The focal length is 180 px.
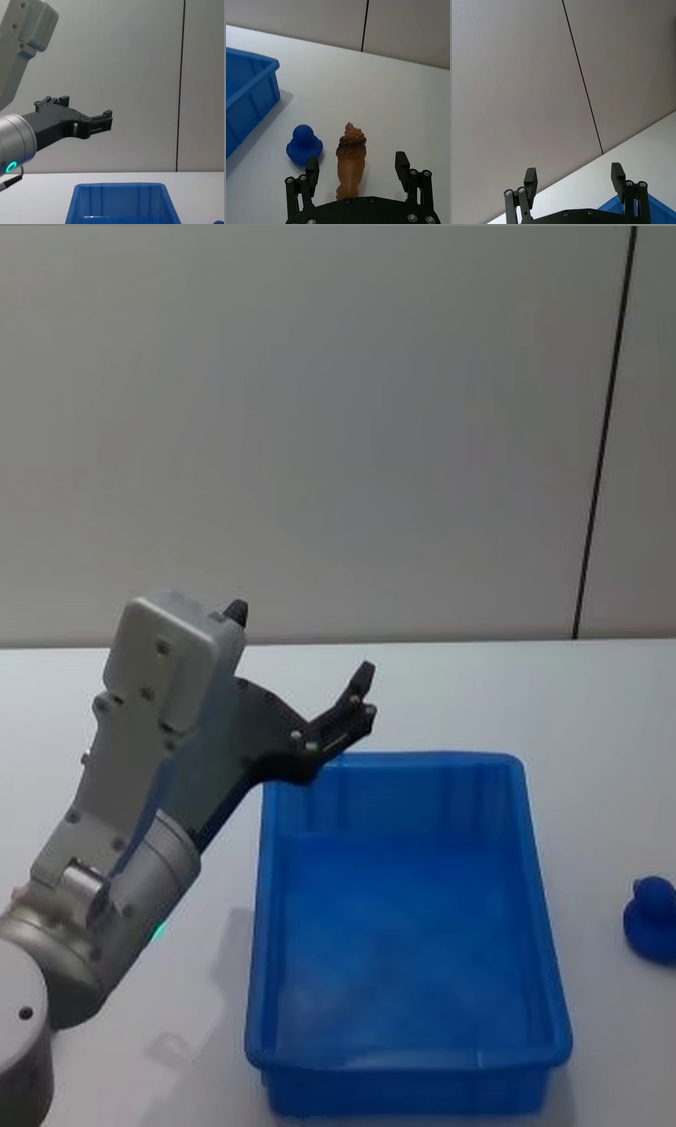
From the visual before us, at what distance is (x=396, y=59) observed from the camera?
0.458 meters

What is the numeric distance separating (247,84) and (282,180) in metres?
0.133

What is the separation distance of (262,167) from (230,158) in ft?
0.153

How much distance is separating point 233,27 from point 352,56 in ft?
1.165

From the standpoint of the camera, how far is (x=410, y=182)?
0.139 meters

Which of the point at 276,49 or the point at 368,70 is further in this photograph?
the point at 276,49

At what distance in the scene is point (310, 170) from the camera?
0.158 meters

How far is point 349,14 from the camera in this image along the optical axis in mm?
427

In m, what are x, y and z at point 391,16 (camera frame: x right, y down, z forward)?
(0.119, -0.212, 0.398)

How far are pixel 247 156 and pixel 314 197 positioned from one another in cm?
11.0

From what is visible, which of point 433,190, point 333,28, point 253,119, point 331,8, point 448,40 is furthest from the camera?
point 333,28

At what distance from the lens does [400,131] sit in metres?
0.291

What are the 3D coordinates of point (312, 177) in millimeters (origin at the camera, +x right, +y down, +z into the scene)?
(-21, 55, 153)

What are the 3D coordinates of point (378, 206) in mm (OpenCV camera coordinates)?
(24, 55, 104)

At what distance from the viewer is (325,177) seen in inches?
9.28

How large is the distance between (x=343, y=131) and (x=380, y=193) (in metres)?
0.108

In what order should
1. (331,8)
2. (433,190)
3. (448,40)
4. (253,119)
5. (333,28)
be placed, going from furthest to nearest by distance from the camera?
(333,28)
(331,8)
(448,40)
(253,119)
(433,190)

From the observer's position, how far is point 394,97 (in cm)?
35.1

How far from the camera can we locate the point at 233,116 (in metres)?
0.236

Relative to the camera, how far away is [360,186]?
0.227 metres

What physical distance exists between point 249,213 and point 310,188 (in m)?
0.109

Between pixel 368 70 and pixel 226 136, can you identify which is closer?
pixel 226 136
